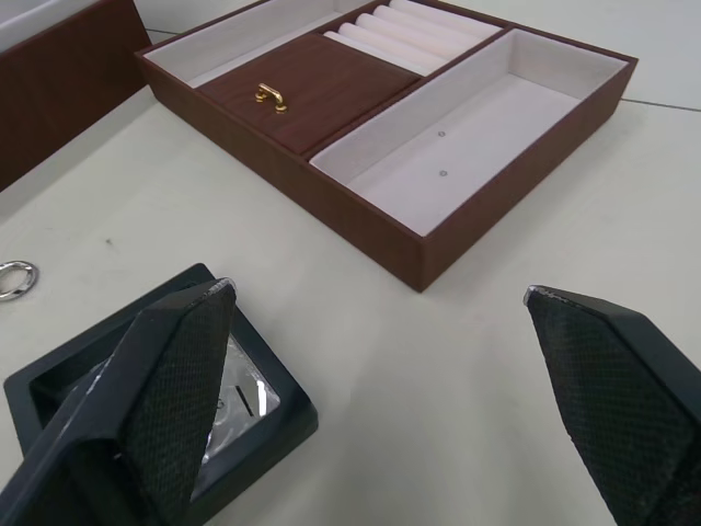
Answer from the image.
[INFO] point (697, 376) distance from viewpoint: 2.4 inches
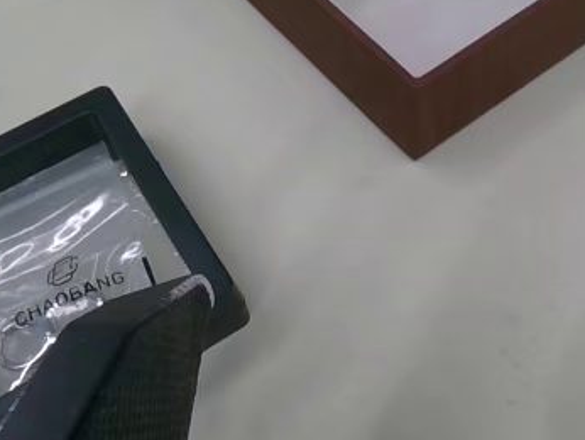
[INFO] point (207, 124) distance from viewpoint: 7.4 inches
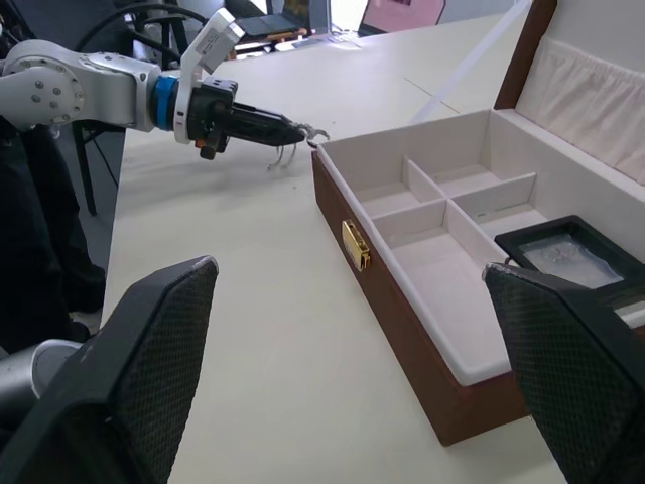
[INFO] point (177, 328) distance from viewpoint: 2.9 inches
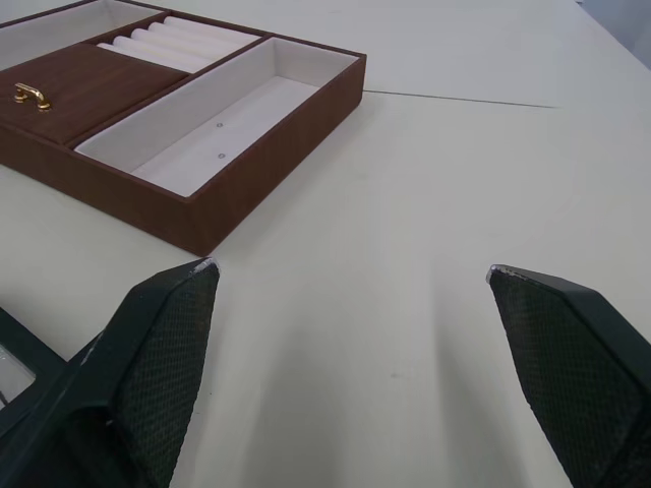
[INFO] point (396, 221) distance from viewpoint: 6.8 inches
